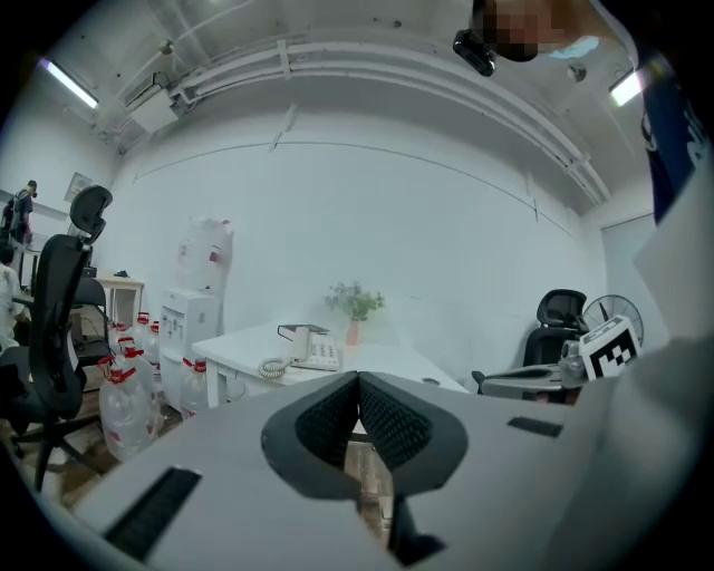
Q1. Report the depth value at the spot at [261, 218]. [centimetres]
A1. Depth: 105.7cm.

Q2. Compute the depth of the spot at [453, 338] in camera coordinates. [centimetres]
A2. Around 99.2cm.

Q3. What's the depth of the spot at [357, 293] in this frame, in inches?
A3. About 32.4in from the camera.

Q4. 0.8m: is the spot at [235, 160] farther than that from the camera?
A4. Yes.

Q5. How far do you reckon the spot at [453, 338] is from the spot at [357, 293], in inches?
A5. Estimated: 28.5in.

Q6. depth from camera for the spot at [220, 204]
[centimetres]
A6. It's about 106.7cm away.

